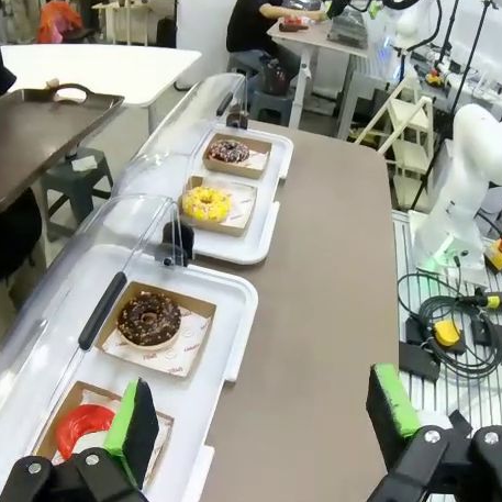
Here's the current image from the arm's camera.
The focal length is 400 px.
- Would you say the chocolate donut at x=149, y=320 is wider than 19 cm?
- No
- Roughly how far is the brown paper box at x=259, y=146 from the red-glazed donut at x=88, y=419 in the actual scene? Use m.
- 0.732 m
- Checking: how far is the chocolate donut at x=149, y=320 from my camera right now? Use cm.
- 56.7 cm
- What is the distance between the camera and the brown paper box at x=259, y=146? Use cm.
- 94.3 cm
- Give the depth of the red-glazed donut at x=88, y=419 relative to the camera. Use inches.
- 17.8 in
